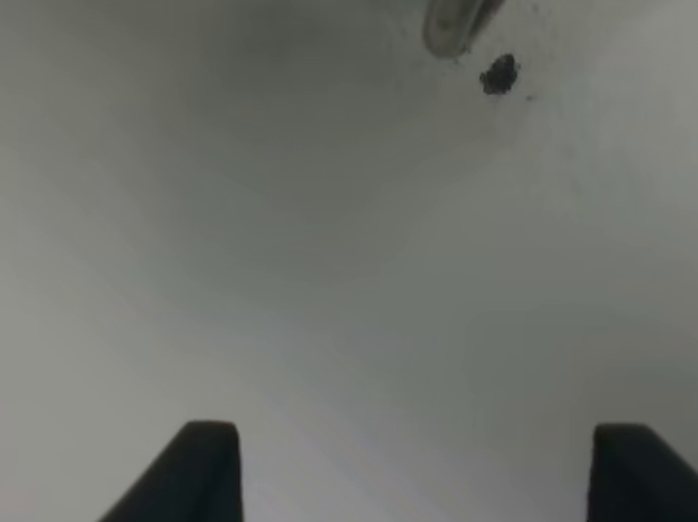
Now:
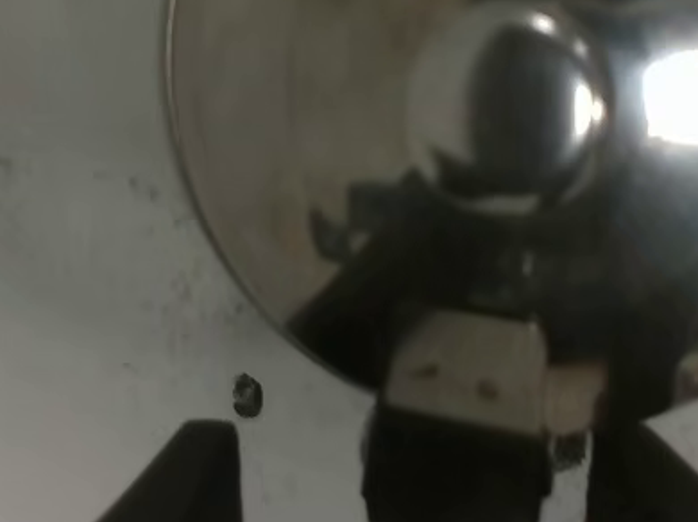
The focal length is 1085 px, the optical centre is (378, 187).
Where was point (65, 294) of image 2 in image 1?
out of view
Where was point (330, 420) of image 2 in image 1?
[346, 1]
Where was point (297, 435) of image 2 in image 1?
[319, 3]
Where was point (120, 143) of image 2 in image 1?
out of view
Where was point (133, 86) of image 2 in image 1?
out of view
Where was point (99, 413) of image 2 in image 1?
out of view
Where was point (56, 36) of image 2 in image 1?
out of view
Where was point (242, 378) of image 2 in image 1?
out of view
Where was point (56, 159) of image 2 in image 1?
out of view
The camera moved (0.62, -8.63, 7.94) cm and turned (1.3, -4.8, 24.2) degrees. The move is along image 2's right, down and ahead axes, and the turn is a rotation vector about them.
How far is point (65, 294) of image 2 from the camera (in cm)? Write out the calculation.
Same point in image 1: out of view, so can't triangulate
Estimated depth: about 22.0 cm
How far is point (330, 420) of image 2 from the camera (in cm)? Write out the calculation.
Same point in image 1: (346, 1)
Lens distortion: small
Corrected for the turn = (346, 1) rotated by (-1.3, 4.8, -24.2) degrees = (366, 36)
Shift in y = 36 - 420 = -384 px
Pixels from centre = 36 - 187 = -151 px
Depth = (focal length * move down - pixels from centre * move ahead) / shift = (1085 * (-8.63) - (-151) * 7.94) / (-384) = (-9363.55 - (-1198.94)) / (-384) = -8164.61 / (-384) = 21.3 cm
